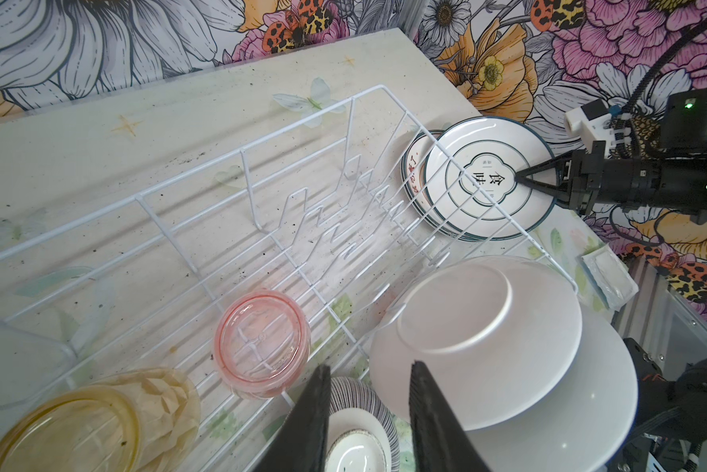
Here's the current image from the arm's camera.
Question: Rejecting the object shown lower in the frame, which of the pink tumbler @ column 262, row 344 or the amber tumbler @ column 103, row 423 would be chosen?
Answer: the pink tumbler

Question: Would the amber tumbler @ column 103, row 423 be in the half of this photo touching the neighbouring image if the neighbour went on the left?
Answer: yes

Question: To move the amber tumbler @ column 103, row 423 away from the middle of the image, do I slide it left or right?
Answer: left

